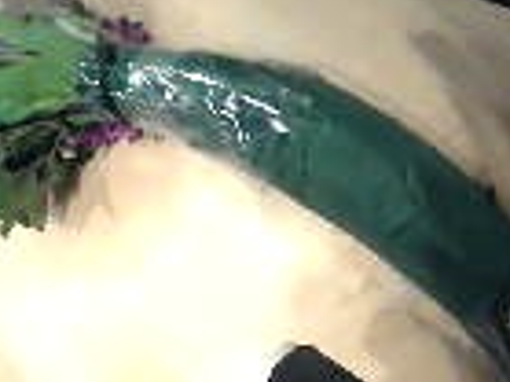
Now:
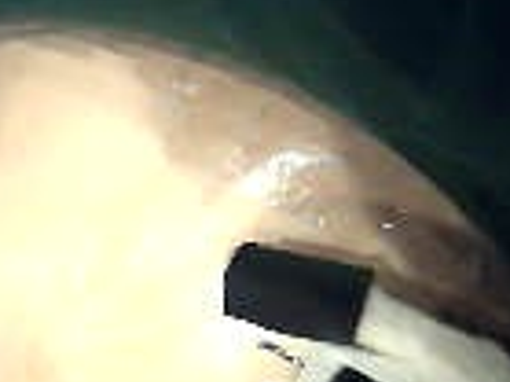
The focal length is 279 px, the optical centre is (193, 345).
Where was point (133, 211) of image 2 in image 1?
[291, 302]
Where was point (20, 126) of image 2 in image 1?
[203, 224]
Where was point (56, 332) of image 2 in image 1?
[203, 366]
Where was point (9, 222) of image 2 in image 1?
[178, 285]
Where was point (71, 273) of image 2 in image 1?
[232, 329]
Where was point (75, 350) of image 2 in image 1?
[216, 380]
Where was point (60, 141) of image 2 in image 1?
[242, 247]
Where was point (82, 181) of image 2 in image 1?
[256, 277]
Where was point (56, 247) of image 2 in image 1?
[224, 311]
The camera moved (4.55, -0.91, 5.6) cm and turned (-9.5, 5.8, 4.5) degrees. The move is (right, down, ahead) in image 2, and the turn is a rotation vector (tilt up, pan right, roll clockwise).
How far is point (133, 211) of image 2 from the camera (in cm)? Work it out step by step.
Match in image 1: (291, 302)
Lens distortion: too large to triangulate
Depth by eye ≈ 6.6 cm
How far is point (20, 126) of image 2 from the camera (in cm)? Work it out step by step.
Match in image 1: (203, 224)
Lens distortion: too large to triangulate
Depth by eye ≈ 6.9 cm
